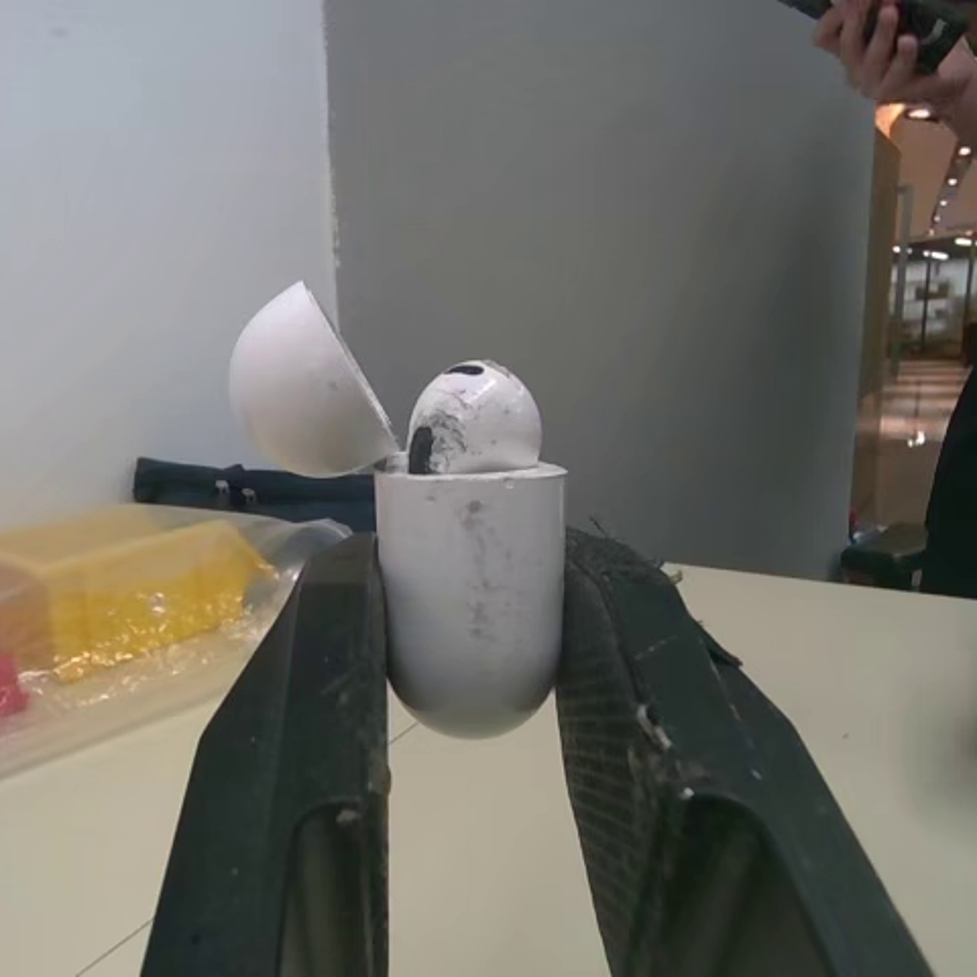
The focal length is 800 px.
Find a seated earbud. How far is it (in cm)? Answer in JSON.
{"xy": [475, 416], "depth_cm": 8.2}
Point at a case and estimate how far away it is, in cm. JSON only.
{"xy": [467, 593], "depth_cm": 7.8}
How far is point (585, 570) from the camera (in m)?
0.082
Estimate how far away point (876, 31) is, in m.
0.569
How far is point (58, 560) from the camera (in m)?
0.484
